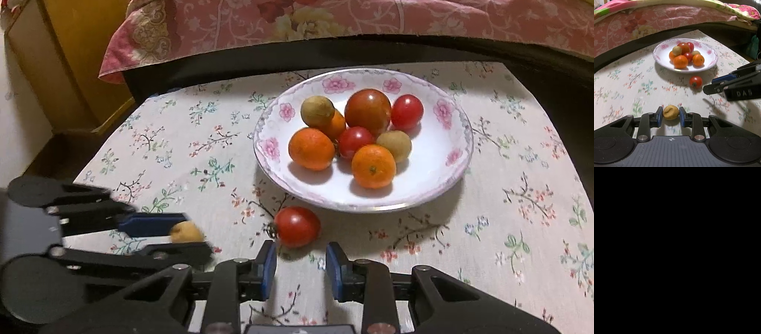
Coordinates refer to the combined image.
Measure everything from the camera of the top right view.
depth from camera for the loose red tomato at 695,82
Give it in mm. approximately 197 millimeters
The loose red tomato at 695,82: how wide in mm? approximately 29 millimeters
